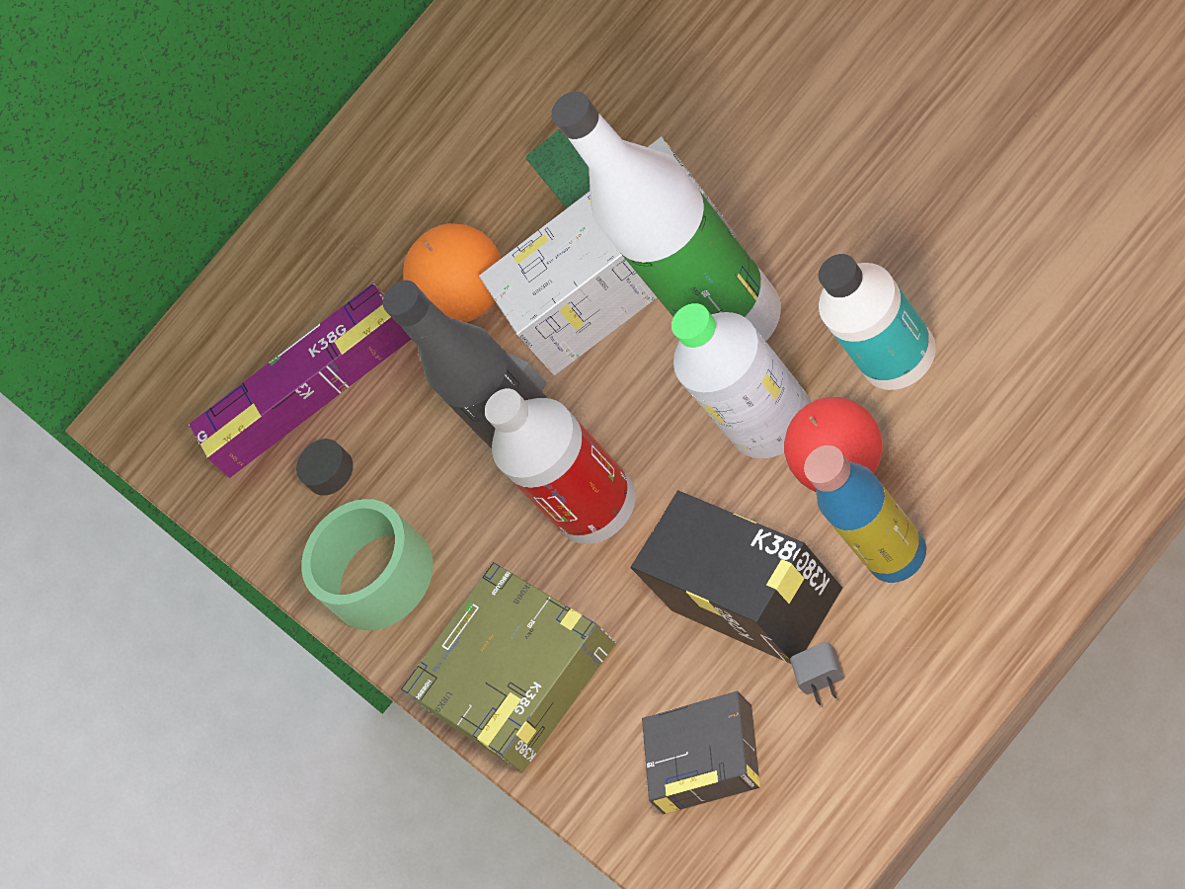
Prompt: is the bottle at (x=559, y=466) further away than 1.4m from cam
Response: Yes

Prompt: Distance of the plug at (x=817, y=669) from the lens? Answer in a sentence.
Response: The depth is 2.36m.

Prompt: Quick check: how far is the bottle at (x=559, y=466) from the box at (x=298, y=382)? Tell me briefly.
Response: Best guess: 0.34m.

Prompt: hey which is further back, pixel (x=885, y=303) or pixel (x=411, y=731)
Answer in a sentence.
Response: Pixel (x=411, y=731) is the more distant one.

